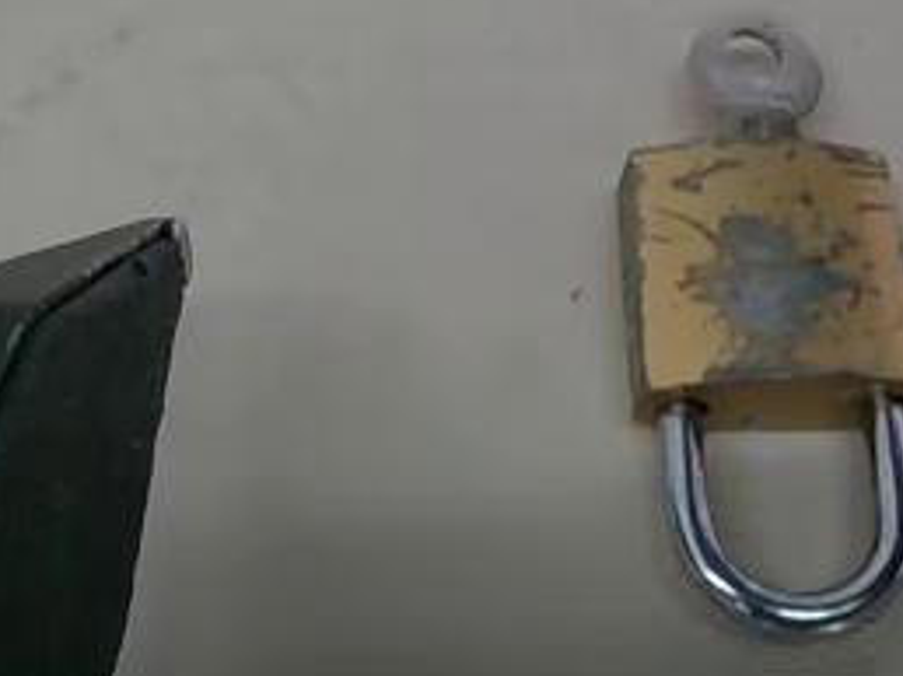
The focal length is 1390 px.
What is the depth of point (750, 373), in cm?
11.1
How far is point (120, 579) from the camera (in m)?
0.09
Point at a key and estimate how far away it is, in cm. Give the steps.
Position in the image: (754, 75)
Endpoints: (691, 82), (820, 82)
Apparent size = 820 - 691 = 129 px
Physical size ≈ 1.3 cm
Depth = focal length × physical size / apparent size = 1390 × 1.3 / 129 = 14.0 cm
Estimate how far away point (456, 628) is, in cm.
10.5
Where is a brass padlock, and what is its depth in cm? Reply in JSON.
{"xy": [775, 288], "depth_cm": 11.5}
